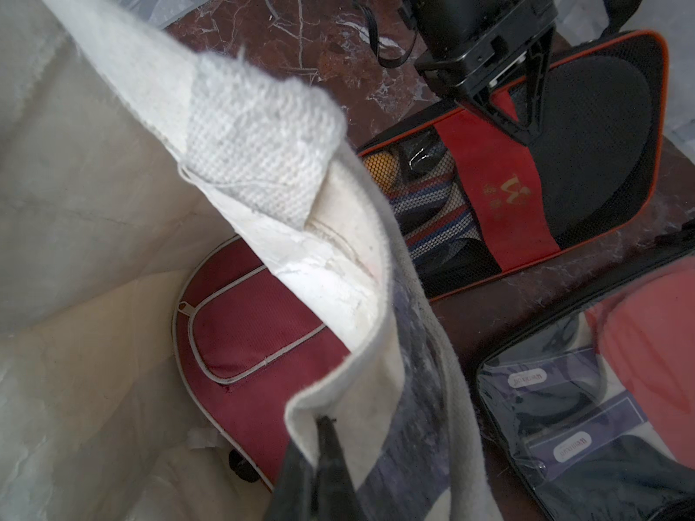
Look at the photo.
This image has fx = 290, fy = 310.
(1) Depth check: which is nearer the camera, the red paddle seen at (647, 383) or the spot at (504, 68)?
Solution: The spot at (504, 68) is in front.
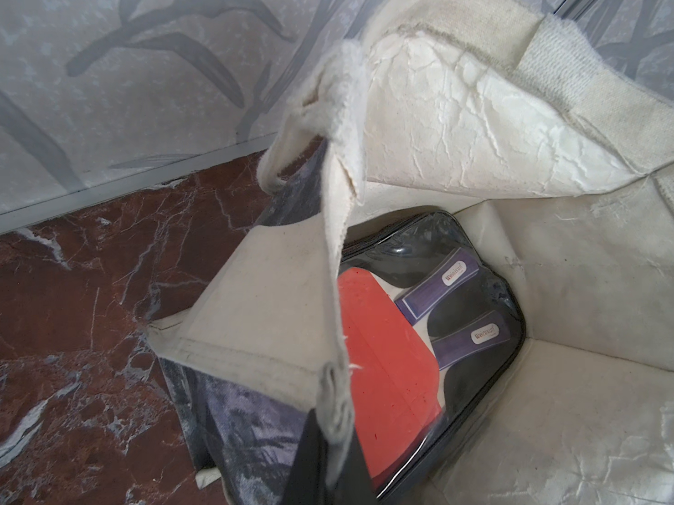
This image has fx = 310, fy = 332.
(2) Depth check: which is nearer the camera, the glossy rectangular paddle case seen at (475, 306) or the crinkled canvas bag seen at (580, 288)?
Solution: The crinkled canvas bag is in front.
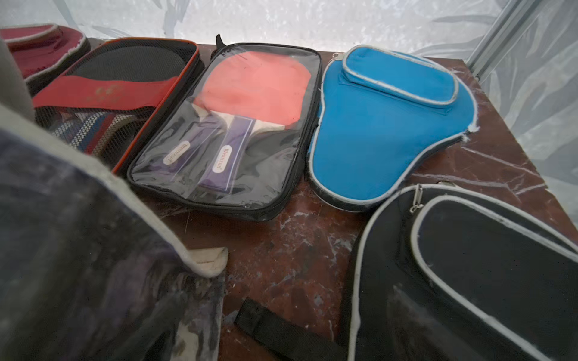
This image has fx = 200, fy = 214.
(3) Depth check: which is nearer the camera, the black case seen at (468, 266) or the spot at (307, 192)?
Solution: The black case seen at (468, 266) is in front.
